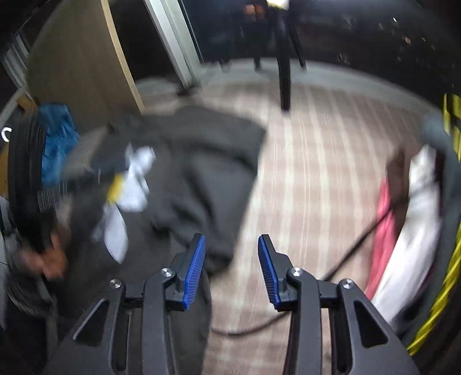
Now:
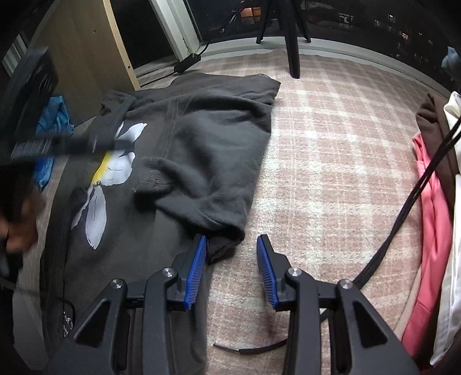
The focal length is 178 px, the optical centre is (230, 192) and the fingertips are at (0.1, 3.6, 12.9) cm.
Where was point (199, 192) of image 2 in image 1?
[198, 221]
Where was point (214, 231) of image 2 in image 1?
[210, 254]
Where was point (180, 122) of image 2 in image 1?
[182, 159]
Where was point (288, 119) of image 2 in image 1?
[273, 157]
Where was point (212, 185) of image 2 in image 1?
[209, 217]
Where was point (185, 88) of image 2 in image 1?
[188, 122]
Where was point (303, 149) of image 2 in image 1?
[282, 188]
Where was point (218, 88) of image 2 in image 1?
[216, 130]
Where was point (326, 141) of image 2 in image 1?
[301, 181]
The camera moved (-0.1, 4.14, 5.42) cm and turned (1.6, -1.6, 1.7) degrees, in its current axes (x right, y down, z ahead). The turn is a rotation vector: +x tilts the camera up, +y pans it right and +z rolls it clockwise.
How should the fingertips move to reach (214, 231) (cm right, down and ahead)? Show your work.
In image 1: (210, 254)
Lens distortion: too large to triangulate
Estimated depth ≈ 12.2 cm
Right of the camera = (x - centre x) · depth / focal length = (214 - 230) · 12.2 / 178 = -1.1 cm
Down from the camera = (y - centre y) · depth / focal length = (231 - 192) · 12.2 / 178 = 2.7 cm
From the fingertips = (right, down, depth) - fingertips = (-1.1, 2.7, 12.2) - (0.1, 3.6, 12.9) = (-1.2, -0.9, -0.7) cm
Would the fingertips close on that exact spot? maybe
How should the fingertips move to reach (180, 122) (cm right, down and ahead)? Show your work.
In image 1: (182, 159)
Lens distortion: too large to triangulate
Estimated depth ≈ 18.7 cm
Right of the camera ≈ -5.8 cm
Down from the camera ≈ -8.0 cm
From the fingertips = (right, down, depth) - fingertips = (-5.8, -8.0, 18.7) - (0.1, 3.6, 12.9) = (-5.9, -11.6, 5.8) cm
Would the fingertips close on that exact spot? no
